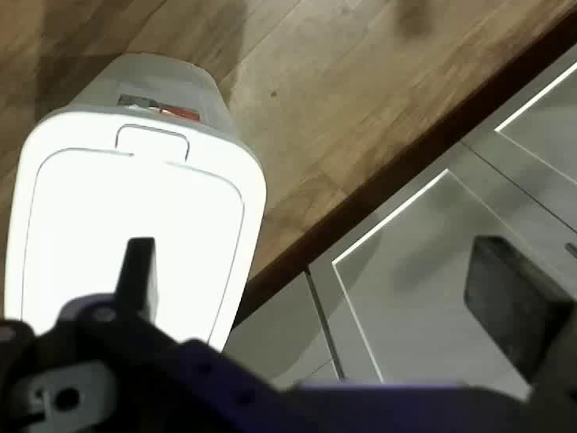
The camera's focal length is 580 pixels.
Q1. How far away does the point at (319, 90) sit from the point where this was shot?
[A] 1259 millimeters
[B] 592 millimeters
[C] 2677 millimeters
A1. [A] 1259 millimeters

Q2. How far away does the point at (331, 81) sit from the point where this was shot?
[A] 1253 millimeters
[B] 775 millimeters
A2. [A] 1253 millimeters

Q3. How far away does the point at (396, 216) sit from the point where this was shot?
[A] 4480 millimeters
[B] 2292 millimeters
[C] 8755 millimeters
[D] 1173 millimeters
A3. [D] 1173 millimeters

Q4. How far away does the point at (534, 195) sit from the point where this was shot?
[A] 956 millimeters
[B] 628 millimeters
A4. [A] 956 millimeters

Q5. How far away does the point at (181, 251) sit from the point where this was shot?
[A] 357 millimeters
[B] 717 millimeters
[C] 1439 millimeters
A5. [B] 717 millimeters

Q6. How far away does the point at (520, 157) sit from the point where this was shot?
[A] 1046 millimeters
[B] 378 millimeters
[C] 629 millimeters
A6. [A] 1046 millimeters

